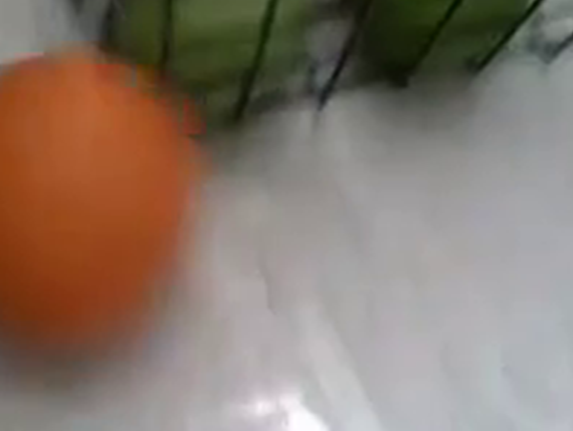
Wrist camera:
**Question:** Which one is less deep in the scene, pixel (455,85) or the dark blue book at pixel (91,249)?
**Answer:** Not in the image.

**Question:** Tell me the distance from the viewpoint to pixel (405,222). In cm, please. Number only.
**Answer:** 28.5

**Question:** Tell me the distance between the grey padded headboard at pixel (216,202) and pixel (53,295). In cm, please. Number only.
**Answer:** Not in frame.

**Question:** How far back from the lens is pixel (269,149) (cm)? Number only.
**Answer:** 29.2

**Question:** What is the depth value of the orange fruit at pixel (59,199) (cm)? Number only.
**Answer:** 21.1

